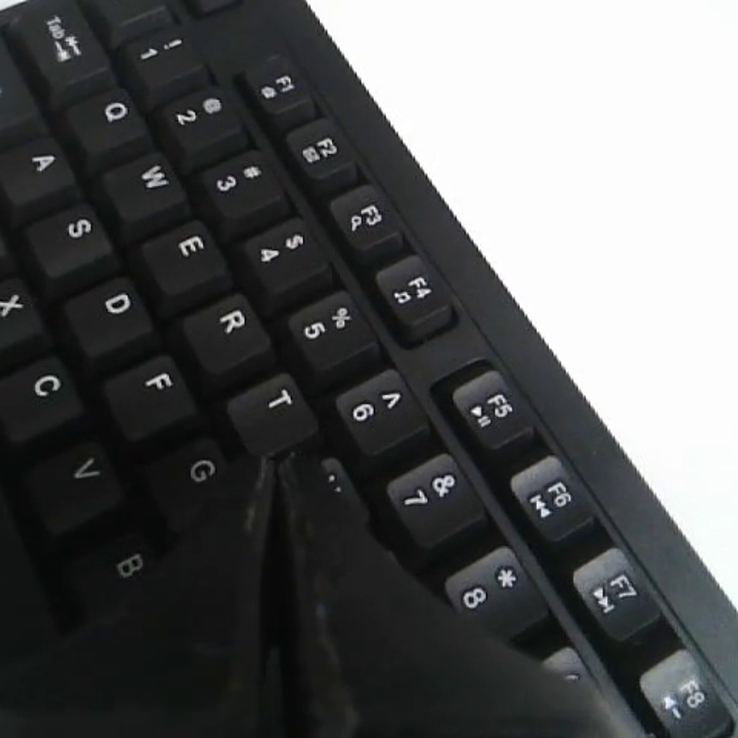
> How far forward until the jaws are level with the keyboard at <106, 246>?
Still 0.052m.
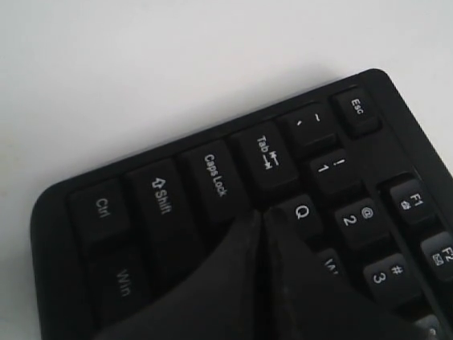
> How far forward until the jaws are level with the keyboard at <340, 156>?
Still 0.027m.
